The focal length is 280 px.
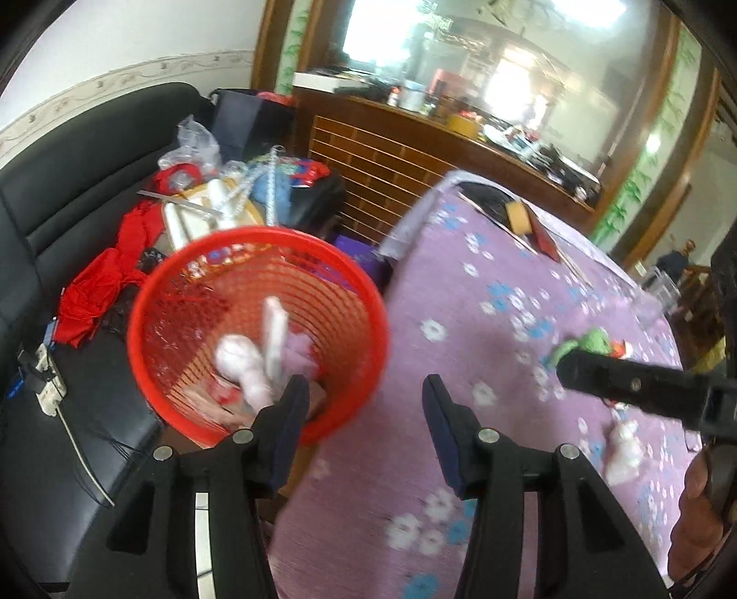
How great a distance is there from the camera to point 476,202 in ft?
1.690

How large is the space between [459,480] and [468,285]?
0.305 meters

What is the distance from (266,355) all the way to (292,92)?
1116 mm

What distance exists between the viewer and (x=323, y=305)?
28.9 centimetres

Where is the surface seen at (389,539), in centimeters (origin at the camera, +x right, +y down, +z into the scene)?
(1.5, 15.6, 14.3)

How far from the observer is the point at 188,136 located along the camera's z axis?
65.4cm

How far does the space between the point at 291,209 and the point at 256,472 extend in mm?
865

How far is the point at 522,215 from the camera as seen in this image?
47.2 cm

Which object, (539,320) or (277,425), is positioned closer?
(277,425)

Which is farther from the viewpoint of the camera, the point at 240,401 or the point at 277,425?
the point at 240,401

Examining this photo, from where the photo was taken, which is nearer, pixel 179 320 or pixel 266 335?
pixel 179 320

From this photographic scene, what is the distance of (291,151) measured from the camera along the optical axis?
3.497 ft

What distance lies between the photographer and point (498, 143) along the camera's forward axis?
753 millimetres

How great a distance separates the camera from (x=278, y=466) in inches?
2.80

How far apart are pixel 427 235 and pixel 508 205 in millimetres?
222

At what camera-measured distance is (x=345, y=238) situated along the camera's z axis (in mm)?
1158

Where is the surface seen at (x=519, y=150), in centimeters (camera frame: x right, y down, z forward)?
(51.5, -53.0, 74.9)
